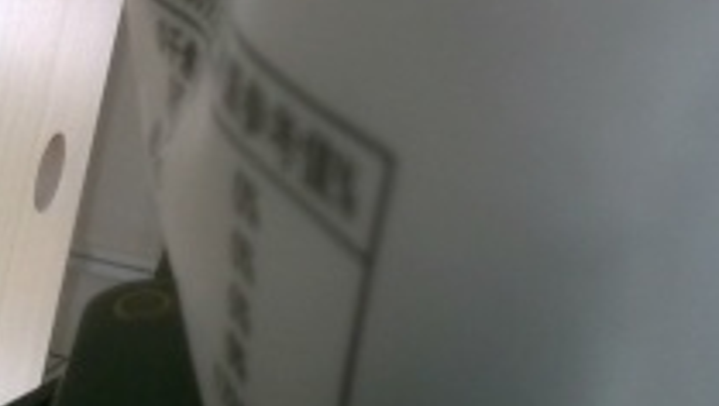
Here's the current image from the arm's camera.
Q1. Camera distance of the point at (87, 56) (mm)?
A1. 450mm

Q2. Guess how far the point at (67, 270) is from the lens. Answer in mm.
A2. 509mm

Q3. Guess how far the point at (108, 22) is from the lens. Answer in mm.
A3. 481mm

Q4. Is the point at (5, 49) at less than 100mm from the camera?
A4. No

Q5. What depth does the camera see the point at (12, 36) at (mm)?
A5. 327mm

Q6. Using depth, how far is the point at (67, 270) from the point at (108, 22) (mm)?
A6. 172mm

